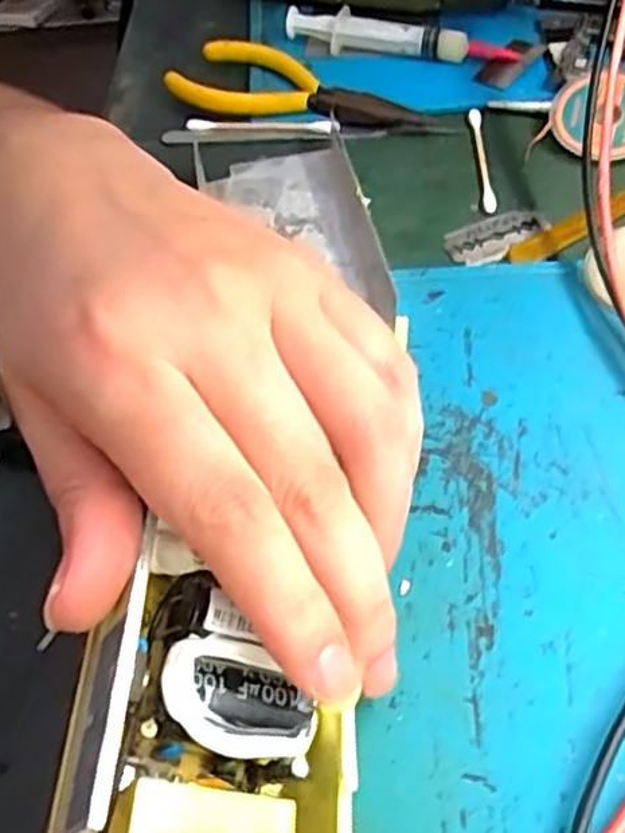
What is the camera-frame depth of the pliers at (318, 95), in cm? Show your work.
Edge pixels: (169, 93), (437, 119)
Actual size across the line of sight ≈ 12.7 cm
Size in the image = √((437 − 169)² + (119 − 93)²) = 269 px
Focal length ≈ 810 px
Depth = focal length × actual size ÷ size in the image = 810 × 12.7 ÷ 269 = 38.2 cm
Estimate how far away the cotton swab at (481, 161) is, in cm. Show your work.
Edge pixels: (474, 108), (489, 215)
Actual size across the line of sight ≈ 4.6 cm
Size in the image = √((489 − 474)² + (215 − 108)²) = 108 px
Depth = focal length × actual size ÷ size in the image = 810 × 4.6 ÷ 108 = 34.5 cm
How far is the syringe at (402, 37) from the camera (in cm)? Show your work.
Edge pixels: (286, 31), (513, 49)
Actual size across the line of sight ≈ 11.3 cm
Size in the image = √((513 − 286)² + (49 − 31)²) = 228 px
Depth = focal length × actual size ÷ size in the image = 810 × 11.3 ÷ 228 = 40.1 cm
